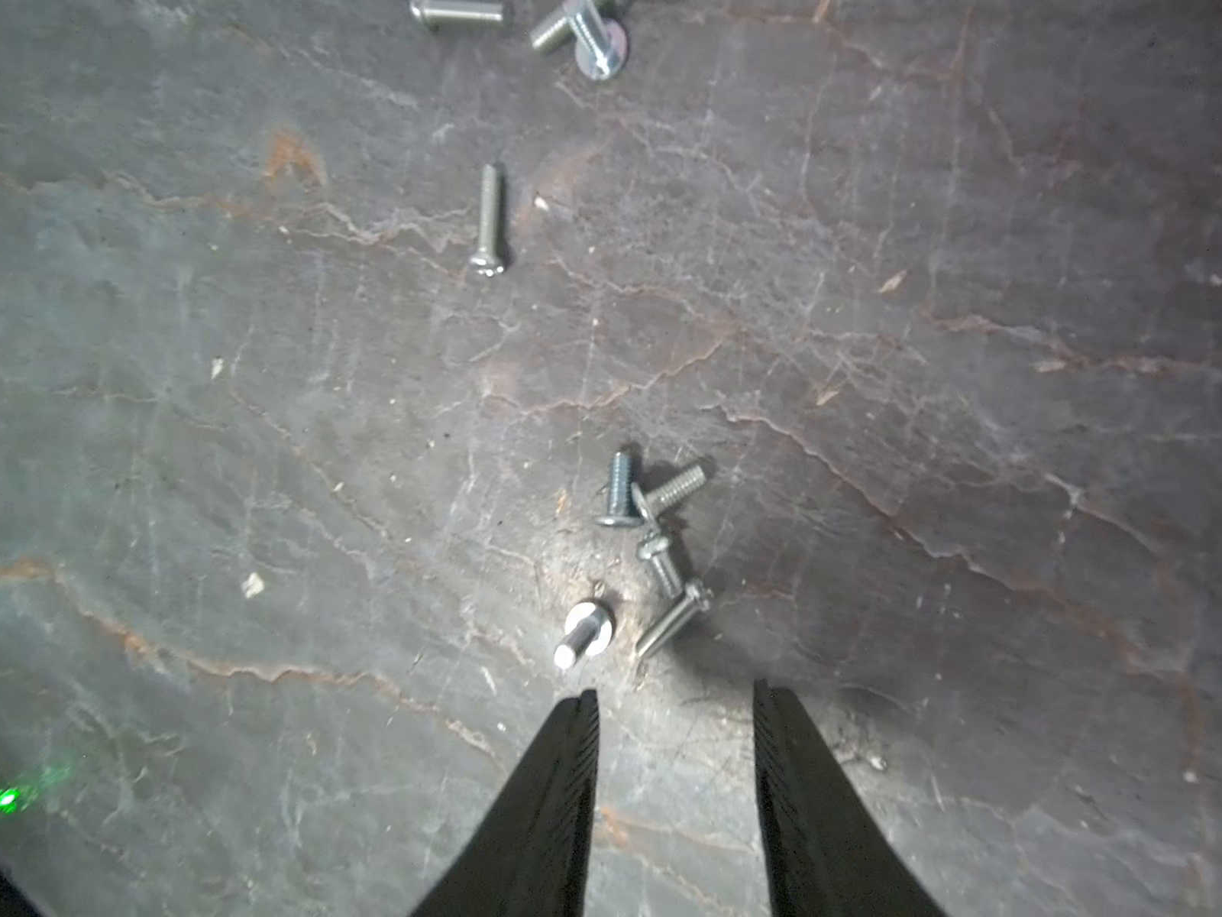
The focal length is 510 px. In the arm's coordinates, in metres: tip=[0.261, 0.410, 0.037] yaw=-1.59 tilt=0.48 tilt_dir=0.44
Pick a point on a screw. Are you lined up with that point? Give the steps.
Screw: at (694, 603)
Spot straight below the gripper: (702, 673)
Gap right in the picture ≈ -0.001 m
Gap up in the picture ≈ 0.016 m
Picture right, in the arm's axes = (cos(yaw), sin(yaw)) = (cos(-1.59), sin(-1.59)) = (-0.019, -1.000)
Picture up, in the arm's axes = (-sin(yaw), cos(yaw)) = (1.000, -0.019)
Move = gap right · picture right + gap up · picture up = -0.001 · (-0.019, -1.000) + 0.016 · (1.000, -0.019) = (0.016, 0.001) m
New position = tip + move = (0.261, 0.410) + (0.016, 0.001) = (0.277, 0.411) m
Distance to move = √(0.016² + 0.001²) = 0.016 m
Lined up (within 0.02 m)? 0.016 < 0.02, so yes
